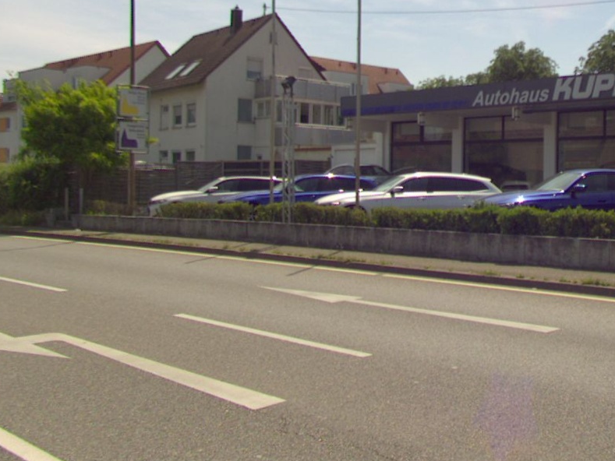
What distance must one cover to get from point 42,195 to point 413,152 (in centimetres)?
1397

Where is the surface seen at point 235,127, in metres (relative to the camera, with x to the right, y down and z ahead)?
(-4.21, -6.13, 48.32)

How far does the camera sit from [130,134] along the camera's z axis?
22632mm

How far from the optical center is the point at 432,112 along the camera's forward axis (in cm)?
2586

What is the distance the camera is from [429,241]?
43.6 feet

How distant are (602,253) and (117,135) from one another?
18.8 m

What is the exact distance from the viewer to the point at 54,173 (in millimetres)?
27408

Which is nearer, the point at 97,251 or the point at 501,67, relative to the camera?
the point at 97,251

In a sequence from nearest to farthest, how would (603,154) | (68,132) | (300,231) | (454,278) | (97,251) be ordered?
1. (454,278)
2. (300,231)
3. (97,251)
4. (68,132)
5. (603,154)

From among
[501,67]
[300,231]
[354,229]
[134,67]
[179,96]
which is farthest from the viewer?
[134,67]

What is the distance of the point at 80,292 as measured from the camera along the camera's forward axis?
1124 centimetres

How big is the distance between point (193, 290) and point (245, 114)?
3863 cm

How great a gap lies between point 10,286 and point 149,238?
27.9ft

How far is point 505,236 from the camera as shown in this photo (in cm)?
1208

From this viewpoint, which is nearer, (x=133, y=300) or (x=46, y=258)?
(x=133, y=300)

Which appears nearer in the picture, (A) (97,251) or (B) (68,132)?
(A) (97,251)

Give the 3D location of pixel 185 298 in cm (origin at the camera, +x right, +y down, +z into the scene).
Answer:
(-149, 82, 1032)

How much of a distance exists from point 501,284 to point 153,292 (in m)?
4.68

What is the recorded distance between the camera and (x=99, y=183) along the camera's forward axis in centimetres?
2726

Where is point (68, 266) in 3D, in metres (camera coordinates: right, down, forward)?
(-4.12, 0.59, 14.80)

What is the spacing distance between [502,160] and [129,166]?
1727 centimetres

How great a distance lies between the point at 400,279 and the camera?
11.6 meters

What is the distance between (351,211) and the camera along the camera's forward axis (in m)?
15.4
